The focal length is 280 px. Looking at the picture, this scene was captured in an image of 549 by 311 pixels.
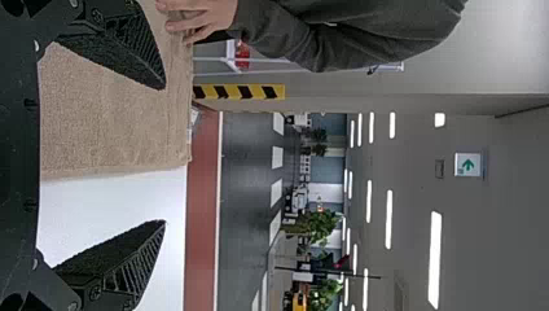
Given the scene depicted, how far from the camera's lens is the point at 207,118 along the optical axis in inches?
109.20

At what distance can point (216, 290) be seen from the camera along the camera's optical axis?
3162 millimetres

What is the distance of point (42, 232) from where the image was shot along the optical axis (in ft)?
0.850

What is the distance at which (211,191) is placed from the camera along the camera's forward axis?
293.6 centimetres

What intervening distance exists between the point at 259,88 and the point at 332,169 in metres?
6.892

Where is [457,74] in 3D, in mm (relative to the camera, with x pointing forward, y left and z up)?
(1901, -1252, 547)

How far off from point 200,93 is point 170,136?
1.849 meters

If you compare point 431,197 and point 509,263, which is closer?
point 509,263

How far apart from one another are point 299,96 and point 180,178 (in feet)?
5.602

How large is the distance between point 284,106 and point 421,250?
3.430m

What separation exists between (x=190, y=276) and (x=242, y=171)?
1880 mm

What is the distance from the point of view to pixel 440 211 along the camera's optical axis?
3.723 metres

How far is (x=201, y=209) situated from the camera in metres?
2.667

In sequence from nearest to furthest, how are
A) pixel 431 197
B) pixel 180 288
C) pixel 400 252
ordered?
pixel 180 288 < pixel 431 197 < pixel 400 252

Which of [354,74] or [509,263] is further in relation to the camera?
[509,263]

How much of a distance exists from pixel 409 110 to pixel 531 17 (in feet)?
3.247

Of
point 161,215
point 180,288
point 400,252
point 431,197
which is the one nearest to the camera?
point 161,215

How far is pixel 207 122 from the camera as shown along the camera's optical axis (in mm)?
2777

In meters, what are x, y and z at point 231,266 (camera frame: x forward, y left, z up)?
(3.659, 0.570, -1.464)

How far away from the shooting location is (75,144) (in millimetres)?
292

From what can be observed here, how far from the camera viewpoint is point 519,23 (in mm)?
1845

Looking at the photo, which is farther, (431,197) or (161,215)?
(431,197)

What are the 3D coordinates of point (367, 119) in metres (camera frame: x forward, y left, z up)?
(8.317, -2.741, 1.025)
